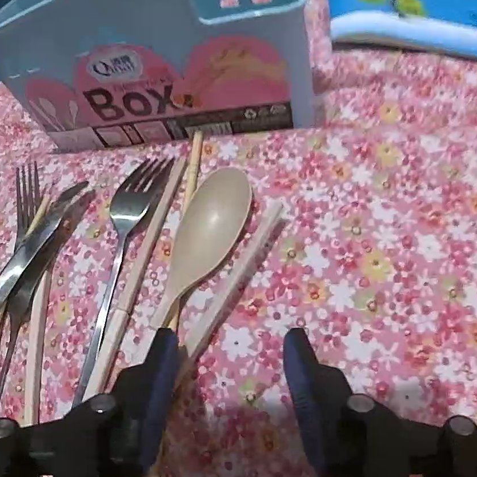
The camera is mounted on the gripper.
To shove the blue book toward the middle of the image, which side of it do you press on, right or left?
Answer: Right.
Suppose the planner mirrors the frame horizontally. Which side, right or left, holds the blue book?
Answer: Left.
